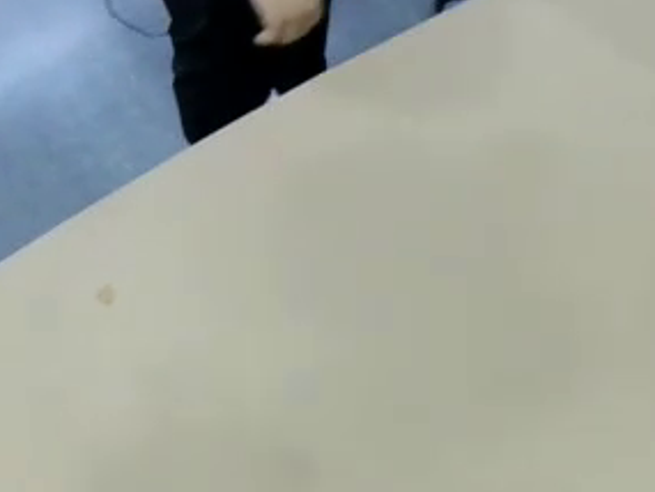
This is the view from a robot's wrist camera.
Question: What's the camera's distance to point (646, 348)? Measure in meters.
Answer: 0.707

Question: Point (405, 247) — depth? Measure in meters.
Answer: 0.772

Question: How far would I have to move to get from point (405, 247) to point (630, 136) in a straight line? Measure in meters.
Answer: 0.274

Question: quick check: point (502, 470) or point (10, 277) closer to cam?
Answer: point (502, 470)

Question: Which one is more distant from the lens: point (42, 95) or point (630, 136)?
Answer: point (42, 95)

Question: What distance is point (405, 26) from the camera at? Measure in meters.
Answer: 2.130

